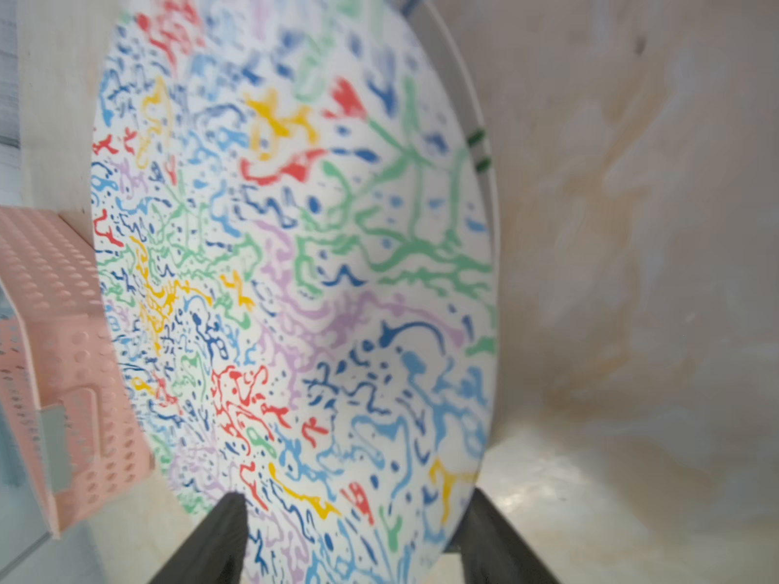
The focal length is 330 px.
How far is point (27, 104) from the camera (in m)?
0.38
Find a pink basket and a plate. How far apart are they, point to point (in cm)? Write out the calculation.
Pink basket: at (55, 375), depth ≈ 22.3 cm
Plate: at (291, 226), depth ≈ 11.2 cm
Gap across the image ≈ 19.3 cm
Depth gap = 22.3 - 11.2 = 11.1 cm
Straight-line distance = sqrt(gap across the image^2 + depth gap^2) = sqrt(19.3^2 + 11.1^2) = 22.3 cm
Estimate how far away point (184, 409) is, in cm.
17.5
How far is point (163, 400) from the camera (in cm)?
18.6
